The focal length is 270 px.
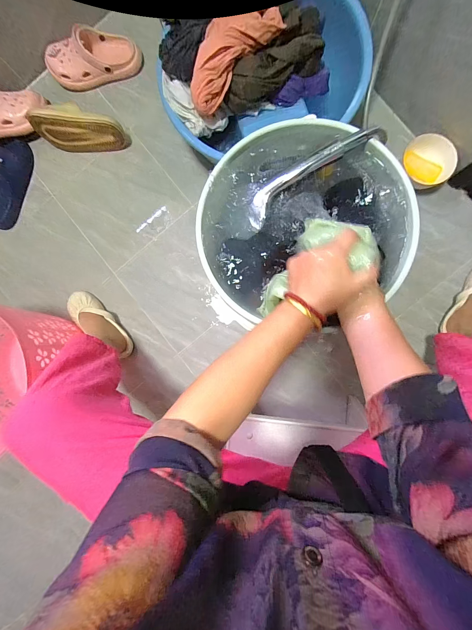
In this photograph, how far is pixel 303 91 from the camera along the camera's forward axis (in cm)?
63.1

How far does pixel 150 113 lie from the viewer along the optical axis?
2.707 feet

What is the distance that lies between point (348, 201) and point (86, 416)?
0.53 meters

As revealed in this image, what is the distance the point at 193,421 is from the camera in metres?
0.28

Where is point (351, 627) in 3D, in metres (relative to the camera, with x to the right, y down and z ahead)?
(0.071, 0.190, 0.166)

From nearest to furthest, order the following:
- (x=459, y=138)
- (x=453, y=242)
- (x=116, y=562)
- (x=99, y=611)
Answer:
(x=99, y=611) → (x=116, y=562) → (x=459, y=138) → (x=453, y=242)

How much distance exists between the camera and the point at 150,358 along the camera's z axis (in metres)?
0.80

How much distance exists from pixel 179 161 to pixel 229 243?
53.9 cm

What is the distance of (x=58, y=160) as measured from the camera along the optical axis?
84.7 centimetres

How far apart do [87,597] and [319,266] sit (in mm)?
327

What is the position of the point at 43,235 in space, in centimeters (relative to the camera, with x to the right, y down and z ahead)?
(-60.2, -24.9, 84.9)

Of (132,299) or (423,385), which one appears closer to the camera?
(423,385)

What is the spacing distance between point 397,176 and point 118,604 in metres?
0.57

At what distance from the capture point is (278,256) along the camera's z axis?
0.46 meters

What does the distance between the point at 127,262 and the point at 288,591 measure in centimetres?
81.0

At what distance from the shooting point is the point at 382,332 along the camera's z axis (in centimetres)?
32.6

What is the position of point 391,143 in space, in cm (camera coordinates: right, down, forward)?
(44.9, -49.6, 78.7)

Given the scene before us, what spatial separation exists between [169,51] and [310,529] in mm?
833

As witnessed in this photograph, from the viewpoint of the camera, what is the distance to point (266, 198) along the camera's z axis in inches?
18.07

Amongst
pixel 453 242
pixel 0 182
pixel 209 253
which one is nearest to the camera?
pixel 209 253

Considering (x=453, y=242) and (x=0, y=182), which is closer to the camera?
(x=453, y=242)

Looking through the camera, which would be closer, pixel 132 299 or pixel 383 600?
pixel 383 600

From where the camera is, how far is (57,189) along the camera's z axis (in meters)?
0.85
